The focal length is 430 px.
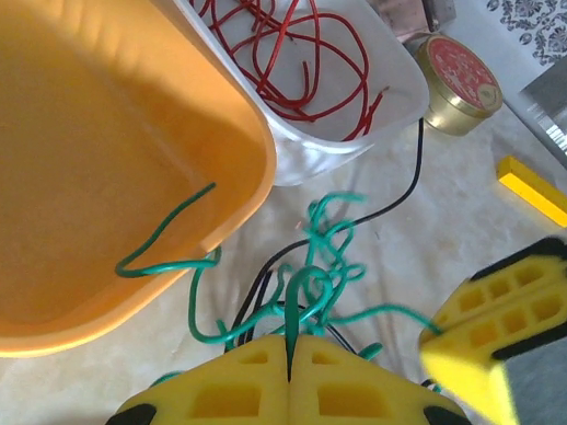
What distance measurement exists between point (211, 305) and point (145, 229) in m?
0.053

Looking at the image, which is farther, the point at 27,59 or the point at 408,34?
the point at 408,34

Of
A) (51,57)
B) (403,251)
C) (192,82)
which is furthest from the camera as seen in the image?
(403,251)

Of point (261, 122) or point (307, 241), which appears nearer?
point (261, 122)

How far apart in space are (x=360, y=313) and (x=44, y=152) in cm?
20.2

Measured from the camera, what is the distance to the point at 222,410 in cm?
7.4

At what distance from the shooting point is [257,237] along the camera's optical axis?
0.861 feet

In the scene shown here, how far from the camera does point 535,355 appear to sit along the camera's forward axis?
0.135m

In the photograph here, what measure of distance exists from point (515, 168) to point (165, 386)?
1.430 feet

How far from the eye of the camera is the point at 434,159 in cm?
38.8

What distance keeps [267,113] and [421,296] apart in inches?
6.75

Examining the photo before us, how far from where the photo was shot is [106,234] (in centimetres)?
21.8

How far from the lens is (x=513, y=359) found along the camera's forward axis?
5.41 inches

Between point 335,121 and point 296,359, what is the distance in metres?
0.277

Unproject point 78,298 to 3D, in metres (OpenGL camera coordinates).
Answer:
(-0.094, -0.039, -0.198)

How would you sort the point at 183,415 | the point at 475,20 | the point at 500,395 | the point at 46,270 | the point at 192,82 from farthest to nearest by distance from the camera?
1. the point at 475,20
2. the point at 192,82
3. the point at 46,270
4. the point at 500,395
5. the point at 183,415

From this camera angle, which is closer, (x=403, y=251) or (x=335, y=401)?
(x=335, y=401)

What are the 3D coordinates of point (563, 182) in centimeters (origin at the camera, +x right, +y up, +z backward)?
(32.0, 3.4, -48.6)

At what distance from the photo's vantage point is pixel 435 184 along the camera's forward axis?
37.1 centimetres

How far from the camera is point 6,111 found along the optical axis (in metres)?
0.223

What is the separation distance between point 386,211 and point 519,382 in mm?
194

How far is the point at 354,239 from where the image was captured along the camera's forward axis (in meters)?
0.297

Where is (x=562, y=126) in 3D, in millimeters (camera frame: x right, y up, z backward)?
(77, 24, -117)
